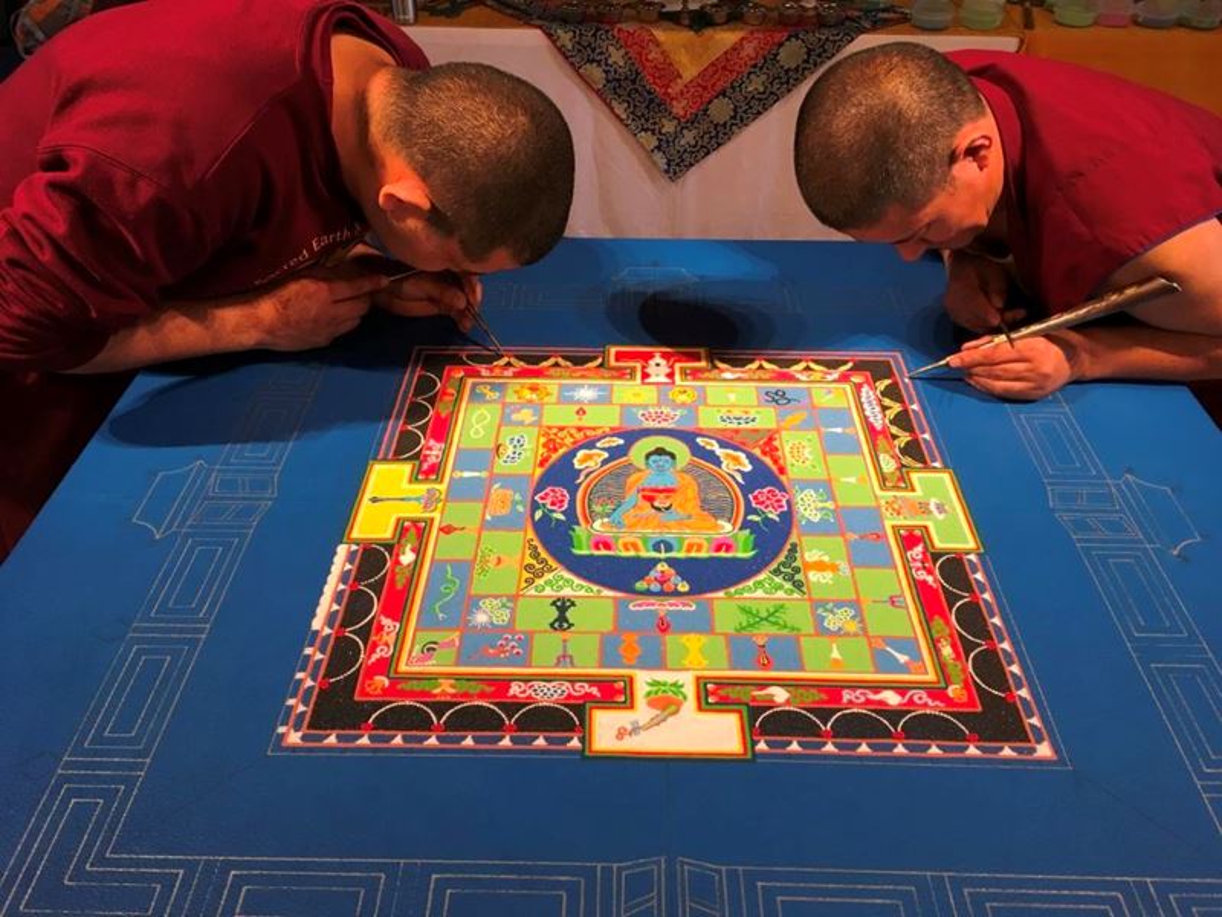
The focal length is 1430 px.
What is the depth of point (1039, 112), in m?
1.682
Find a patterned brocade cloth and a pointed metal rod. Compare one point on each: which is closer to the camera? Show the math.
Patterned brocade cloth: pixel (698, 77), depth: about 247.6 cm
Pointed metal rod: pixel (1079, 314), depth: about 166.9 cm
Depths: 166.9 < 247.6
Closer to the camera: pointed metal rod
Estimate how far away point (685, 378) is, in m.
1.751
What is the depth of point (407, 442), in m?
1.650
